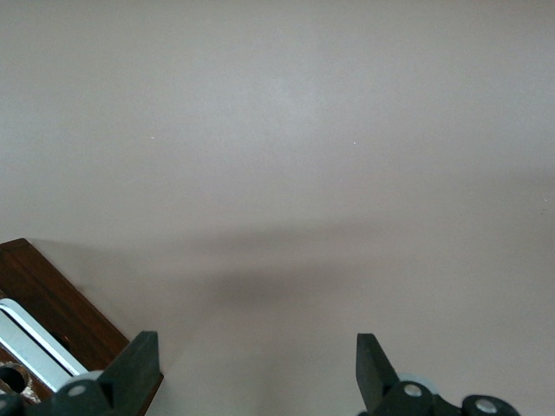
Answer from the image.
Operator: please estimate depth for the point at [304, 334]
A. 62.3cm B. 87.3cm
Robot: A.
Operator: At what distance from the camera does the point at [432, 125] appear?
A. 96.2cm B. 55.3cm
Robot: B.
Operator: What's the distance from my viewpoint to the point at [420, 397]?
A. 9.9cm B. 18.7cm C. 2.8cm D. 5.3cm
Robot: A.
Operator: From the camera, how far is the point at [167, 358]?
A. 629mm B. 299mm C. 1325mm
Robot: A.
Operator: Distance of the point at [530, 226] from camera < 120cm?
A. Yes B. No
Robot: A.
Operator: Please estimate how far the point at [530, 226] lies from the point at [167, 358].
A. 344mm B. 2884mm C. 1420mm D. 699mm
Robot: D.
